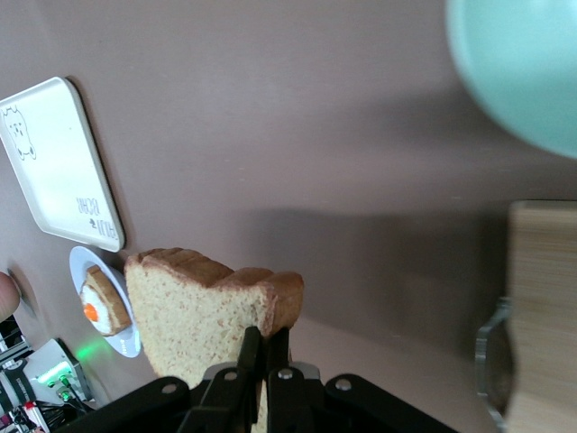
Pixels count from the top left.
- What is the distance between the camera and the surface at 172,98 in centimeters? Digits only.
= 35.7
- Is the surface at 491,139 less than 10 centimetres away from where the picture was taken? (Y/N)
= N
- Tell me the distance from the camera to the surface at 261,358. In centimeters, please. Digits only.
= 15.0
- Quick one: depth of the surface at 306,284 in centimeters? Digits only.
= 33.3
